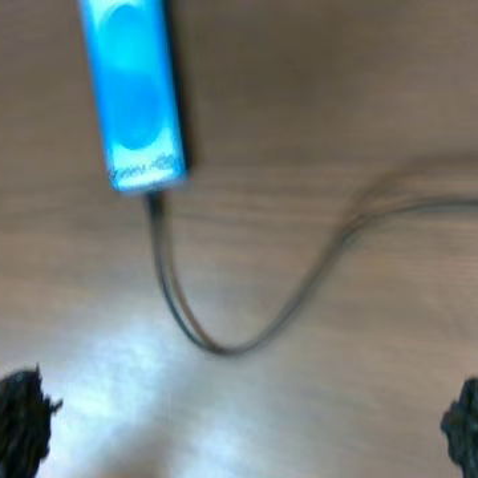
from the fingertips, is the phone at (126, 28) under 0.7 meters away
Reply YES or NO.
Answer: YES
